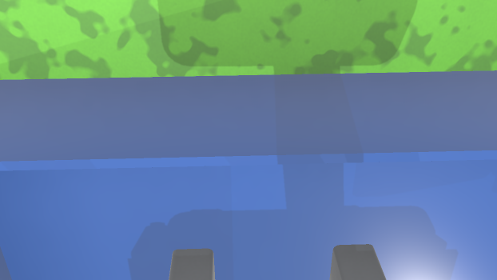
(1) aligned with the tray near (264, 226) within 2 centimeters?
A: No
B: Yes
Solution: B: Yes
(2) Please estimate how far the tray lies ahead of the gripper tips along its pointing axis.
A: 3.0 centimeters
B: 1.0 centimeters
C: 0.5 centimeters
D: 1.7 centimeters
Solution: A: 3.0 centimeters
